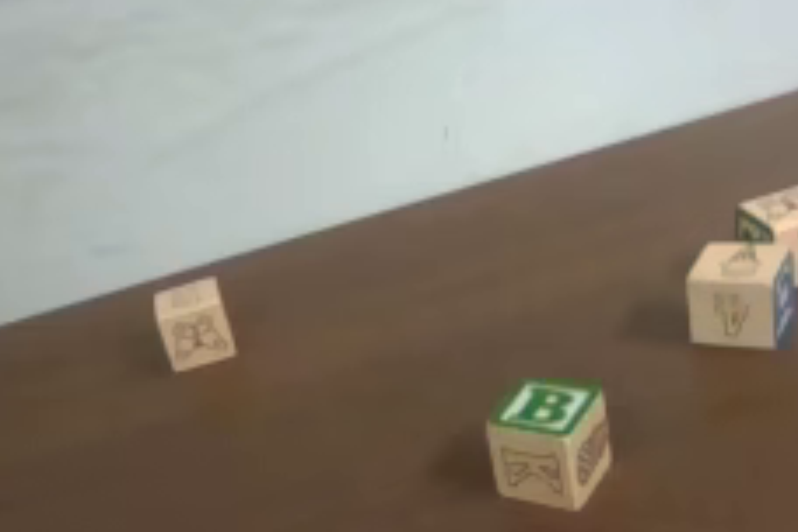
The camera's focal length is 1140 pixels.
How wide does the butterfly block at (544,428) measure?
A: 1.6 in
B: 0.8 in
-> A
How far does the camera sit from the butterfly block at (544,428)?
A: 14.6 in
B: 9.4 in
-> A
